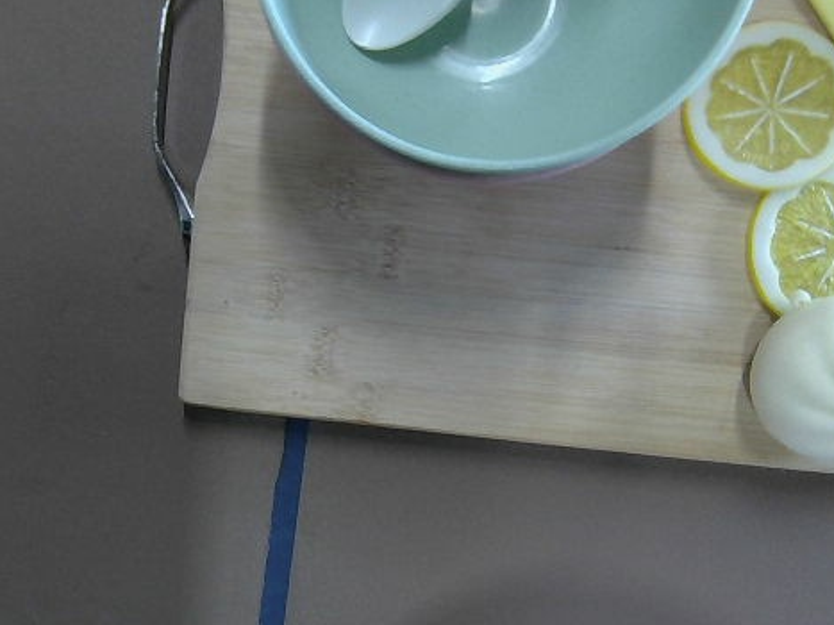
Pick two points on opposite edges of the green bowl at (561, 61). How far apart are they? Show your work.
Real size ~ 11.2 cm
Edge pixels: (293, 63), (715, 63)
Size in pixels = 715 - 293 = 422 px
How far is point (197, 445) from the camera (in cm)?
31.0
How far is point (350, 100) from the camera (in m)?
0.234
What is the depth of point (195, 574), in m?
0.315
